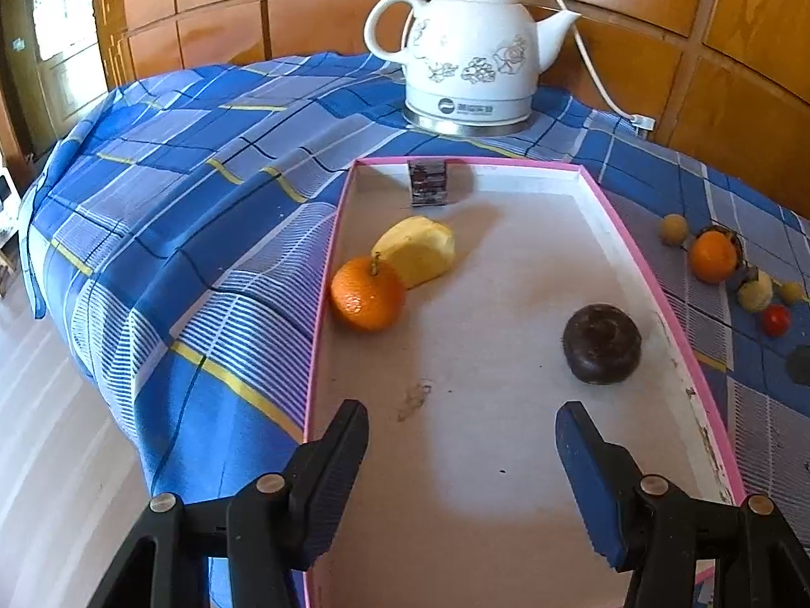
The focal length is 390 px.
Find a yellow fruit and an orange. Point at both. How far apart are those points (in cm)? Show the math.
Yellow fruit: pixel (416, 245), depth ≈ 22.4 cm
Orange: pixel (367, 290), depth ≈ 18.3 cm
Gap in the image plane ≈ 3.4 cm
Depth gap = 22.4 − 18.3 = 4.1 cm
Distance = √(gap in the image plane² + depth gap²) = √(3.4² + 4.1²) = 5.3 cm
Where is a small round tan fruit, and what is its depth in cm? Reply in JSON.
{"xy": [675, 225], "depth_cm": 28.8}
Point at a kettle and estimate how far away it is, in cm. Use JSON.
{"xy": [475, 55], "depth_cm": 32.0}
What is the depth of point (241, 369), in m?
0.170
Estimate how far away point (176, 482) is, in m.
0.148
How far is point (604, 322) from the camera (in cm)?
19.3
